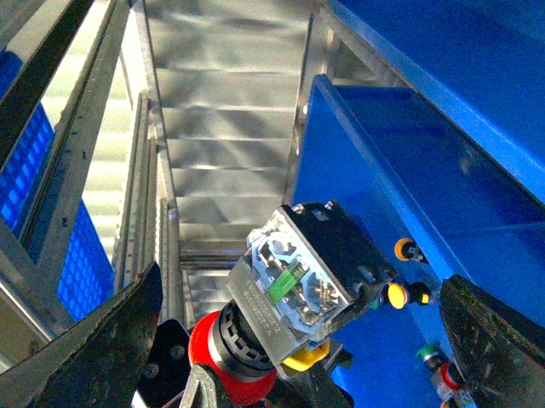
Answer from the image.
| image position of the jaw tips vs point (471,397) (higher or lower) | Higher. |
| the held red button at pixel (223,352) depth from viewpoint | 180mm. |
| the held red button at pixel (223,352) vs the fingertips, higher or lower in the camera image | Lower. |
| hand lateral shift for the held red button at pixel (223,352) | Left by 34mm. |
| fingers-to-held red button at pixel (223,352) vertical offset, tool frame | Down by 87mm. |
